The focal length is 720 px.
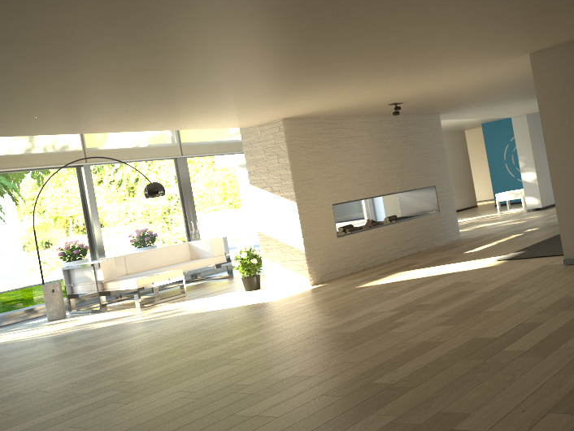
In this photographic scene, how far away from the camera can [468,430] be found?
274 cm

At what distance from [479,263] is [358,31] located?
4.00m

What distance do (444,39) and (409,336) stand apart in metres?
2.13

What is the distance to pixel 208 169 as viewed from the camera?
12892mm

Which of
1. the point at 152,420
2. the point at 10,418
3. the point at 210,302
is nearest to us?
the point at 152,420

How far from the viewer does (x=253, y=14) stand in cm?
366

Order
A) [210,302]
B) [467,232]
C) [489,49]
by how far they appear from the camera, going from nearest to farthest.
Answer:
[489,49] < [210,302] < [467,232]

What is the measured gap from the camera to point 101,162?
36.6ft

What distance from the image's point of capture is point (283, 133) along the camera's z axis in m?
8.27

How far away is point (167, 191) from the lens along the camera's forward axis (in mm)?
12136

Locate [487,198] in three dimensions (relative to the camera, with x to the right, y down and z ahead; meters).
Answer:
(6.40, -0.56, 22.72)

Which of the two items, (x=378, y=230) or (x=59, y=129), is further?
(x=378, y=230)

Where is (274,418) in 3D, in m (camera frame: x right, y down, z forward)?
(-0.06, 0.94, 3.38)

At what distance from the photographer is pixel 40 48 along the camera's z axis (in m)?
3.68

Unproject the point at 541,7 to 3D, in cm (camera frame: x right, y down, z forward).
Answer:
(165, -135, 458)

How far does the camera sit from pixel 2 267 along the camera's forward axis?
1000cm

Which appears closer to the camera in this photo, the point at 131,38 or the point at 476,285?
the point at 131,38

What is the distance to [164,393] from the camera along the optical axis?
169 inches

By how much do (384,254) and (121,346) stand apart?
4.17 meters

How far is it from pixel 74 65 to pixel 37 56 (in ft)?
1.10

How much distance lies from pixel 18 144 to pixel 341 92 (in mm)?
5359

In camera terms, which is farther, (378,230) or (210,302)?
(378,230)

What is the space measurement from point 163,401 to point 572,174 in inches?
163
